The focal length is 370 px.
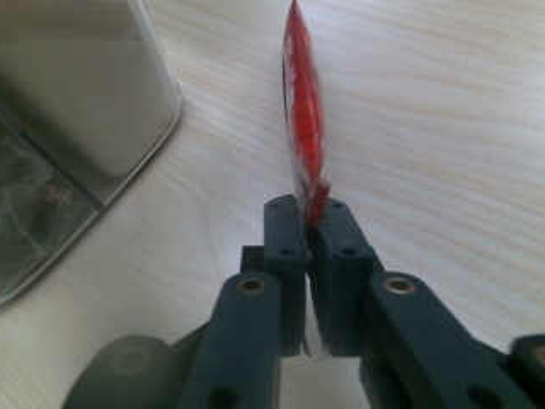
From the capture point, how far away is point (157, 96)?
0.537 ft

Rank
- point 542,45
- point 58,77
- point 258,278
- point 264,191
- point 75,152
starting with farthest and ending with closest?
point 542,45, point 264,191, point 75,152, point 58,77, point 258,278

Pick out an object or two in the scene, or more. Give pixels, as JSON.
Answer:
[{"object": "red packet", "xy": [305, 120]}, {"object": "clear container", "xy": [19, 162]}]

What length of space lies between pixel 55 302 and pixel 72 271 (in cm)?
1.4

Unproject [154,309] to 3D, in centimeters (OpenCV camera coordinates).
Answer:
(-4.6, 4.1, 14.4)

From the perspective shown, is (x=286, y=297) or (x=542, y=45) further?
(x=542, y=45)

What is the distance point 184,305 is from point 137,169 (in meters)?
0.070

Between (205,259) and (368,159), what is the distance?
3.28 inches

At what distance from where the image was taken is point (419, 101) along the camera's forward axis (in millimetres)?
178

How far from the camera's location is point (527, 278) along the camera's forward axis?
132mm

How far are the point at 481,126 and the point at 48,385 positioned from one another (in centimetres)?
20.6

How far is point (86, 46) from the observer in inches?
4.86

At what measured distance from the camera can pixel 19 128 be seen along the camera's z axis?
0.397 ft

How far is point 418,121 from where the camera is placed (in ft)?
0.563

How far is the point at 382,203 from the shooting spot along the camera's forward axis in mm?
154

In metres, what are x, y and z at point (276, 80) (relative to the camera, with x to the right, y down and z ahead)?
(0.002, -0.066, 0.197)

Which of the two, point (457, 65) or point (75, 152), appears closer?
point (75, 152)

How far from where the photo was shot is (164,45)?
226 millimetres
